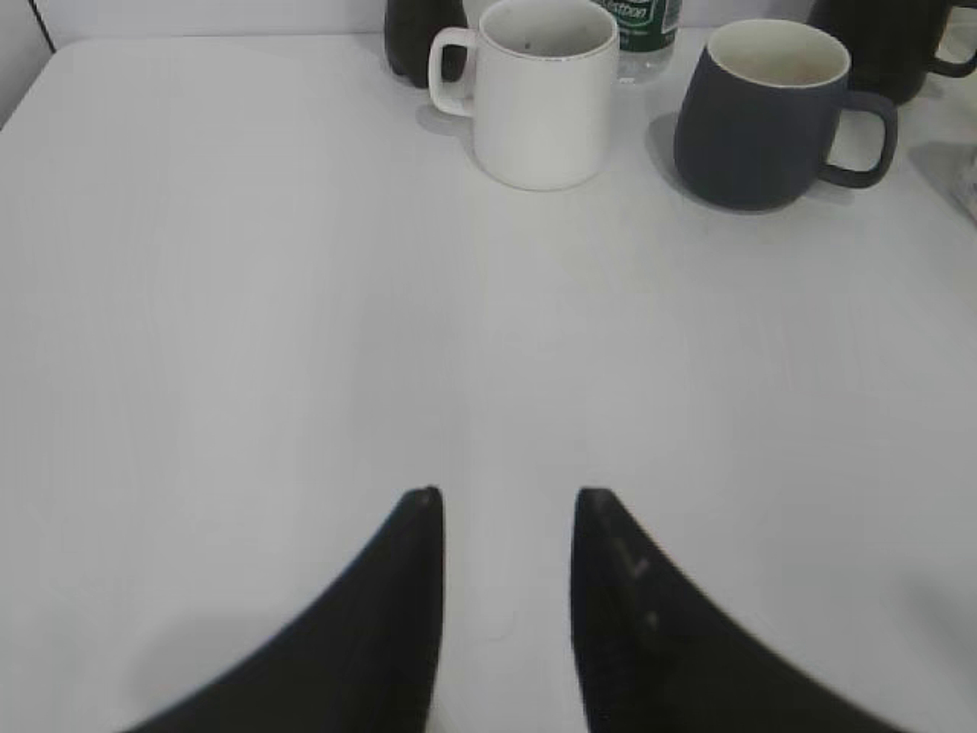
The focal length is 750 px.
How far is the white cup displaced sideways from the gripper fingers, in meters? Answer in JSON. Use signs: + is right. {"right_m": 0.024}
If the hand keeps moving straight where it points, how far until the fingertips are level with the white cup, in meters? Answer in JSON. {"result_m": 0.352}
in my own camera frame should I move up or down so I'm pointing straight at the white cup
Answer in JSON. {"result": "up"}
